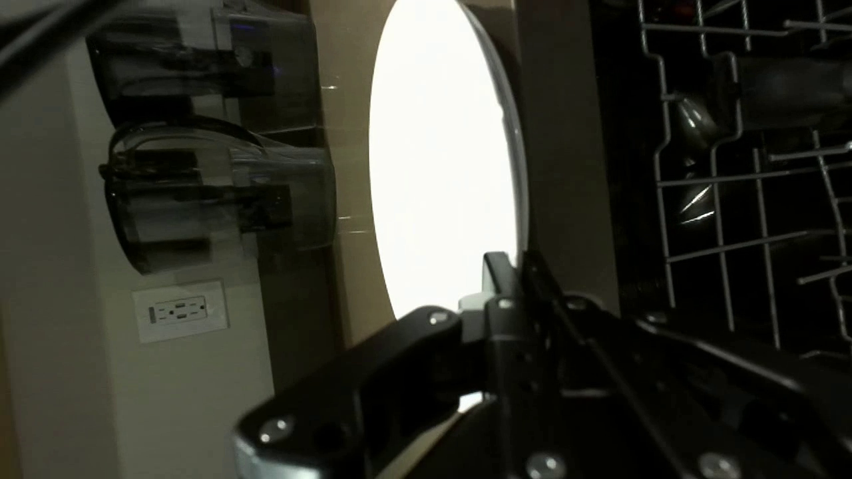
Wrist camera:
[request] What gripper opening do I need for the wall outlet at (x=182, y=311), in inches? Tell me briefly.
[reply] The physical width of the wall outlet at (x=182, y=311) comes out to 3 in.
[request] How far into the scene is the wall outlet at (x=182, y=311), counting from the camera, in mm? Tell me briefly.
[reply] The range from the camera to the wall outlet at (x=182, y=311) is 744 mm.
